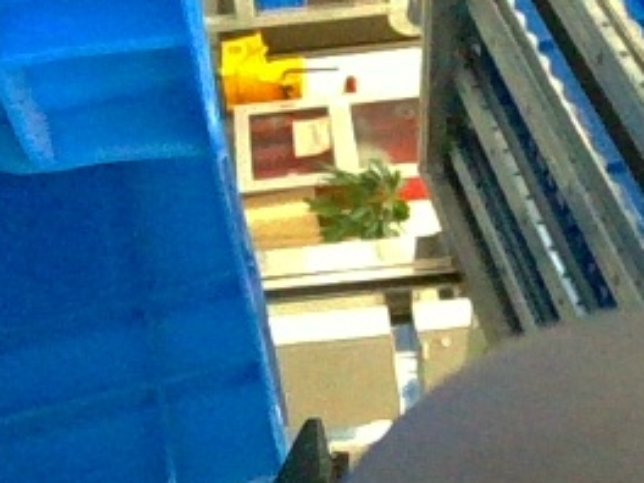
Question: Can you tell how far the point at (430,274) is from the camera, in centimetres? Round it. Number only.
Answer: 131

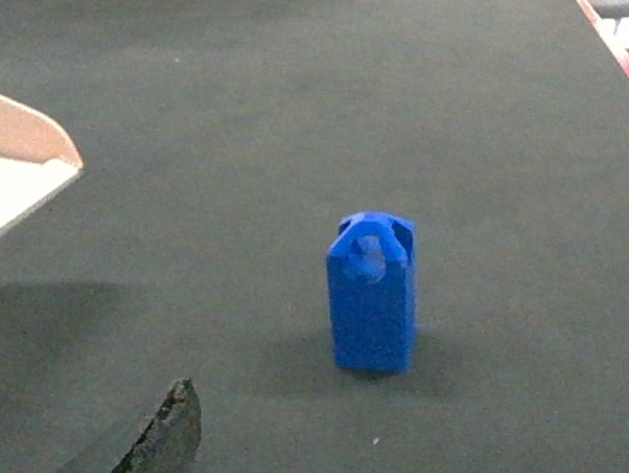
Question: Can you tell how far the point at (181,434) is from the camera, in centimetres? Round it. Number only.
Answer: 10

